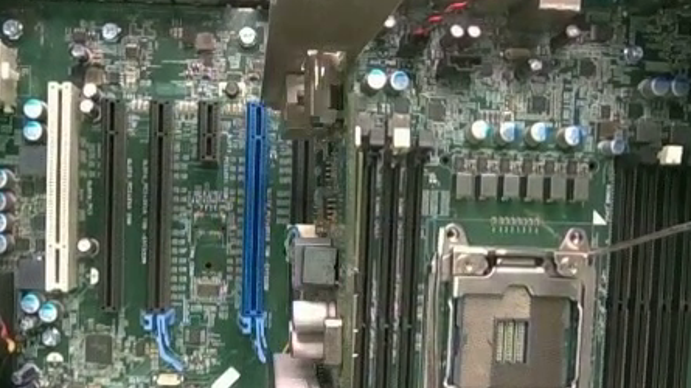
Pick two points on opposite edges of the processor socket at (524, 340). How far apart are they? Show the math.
True span ≈ 7.6 cm
Opposite edges: (424, 338), (590, 342)
Apparent span = √((590 − 424)² + (342 − 338)²) = 166 px
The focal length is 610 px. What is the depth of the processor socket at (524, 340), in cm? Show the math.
Depth = focal length × true span ÷ apparent span = 610 × 7.6 ÷ 166 = 27.9 cm
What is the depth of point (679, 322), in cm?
27.2
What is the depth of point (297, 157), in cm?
26.3
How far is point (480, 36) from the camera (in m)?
0.264
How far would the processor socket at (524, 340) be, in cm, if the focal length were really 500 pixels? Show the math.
Depth = focal length × true span ÷ apparent span = 500 × 7.6 ÷ 166 = 22.9 cm
